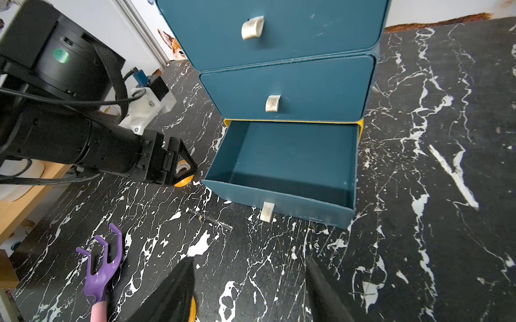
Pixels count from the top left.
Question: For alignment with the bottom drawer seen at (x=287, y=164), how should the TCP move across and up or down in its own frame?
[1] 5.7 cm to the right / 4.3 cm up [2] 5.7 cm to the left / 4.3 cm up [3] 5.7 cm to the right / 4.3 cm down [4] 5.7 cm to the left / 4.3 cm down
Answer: [3]

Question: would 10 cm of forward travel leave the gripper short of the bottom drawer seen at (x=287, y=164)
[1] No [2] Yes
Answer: [2]

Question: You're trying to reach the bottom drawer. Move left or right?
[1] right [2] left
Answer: [1]

